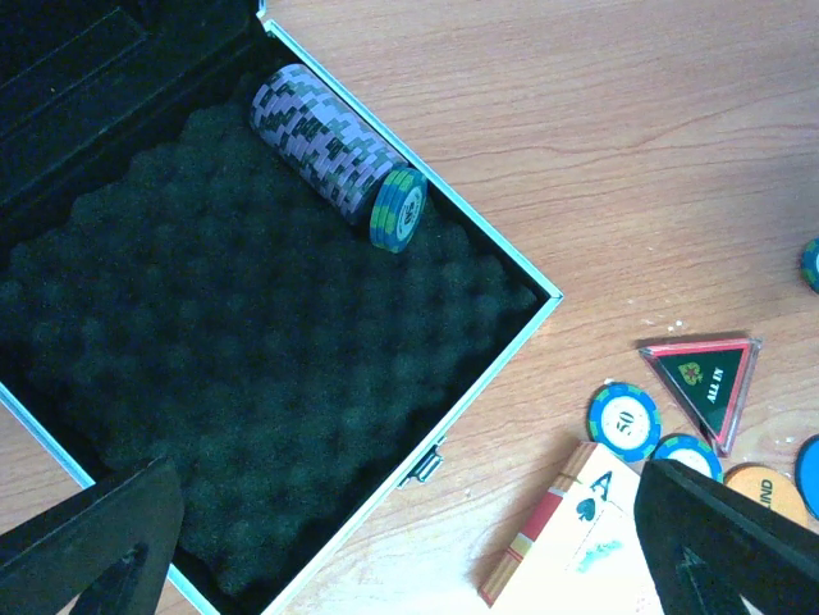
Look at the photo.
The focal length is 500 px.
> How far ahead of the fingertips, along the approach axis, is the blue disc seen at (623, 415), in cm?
Roughly 14.2 cm.
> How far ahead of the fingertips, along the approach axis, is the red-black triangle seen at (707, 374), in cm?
Roughly 16.0 cm.
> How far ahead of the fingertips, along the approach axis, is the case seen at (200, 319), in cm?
Roughly 13.6 cm.
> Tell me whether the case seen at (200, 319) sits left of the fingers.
Yep.
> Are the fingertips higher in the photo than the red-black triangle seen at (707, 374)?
Nope.
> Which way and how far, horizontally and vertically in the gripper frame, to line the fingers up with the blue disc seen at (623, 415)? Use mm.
Right by 113 mm / down by 88 mm.
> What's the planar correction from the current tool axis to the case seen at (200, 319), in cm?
Left by 9.7 cm / down by 3.0 cm.
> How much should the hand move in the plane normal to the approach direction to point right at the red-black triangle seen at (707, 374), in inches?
Right by 6.4 in / down by 2.9 in.
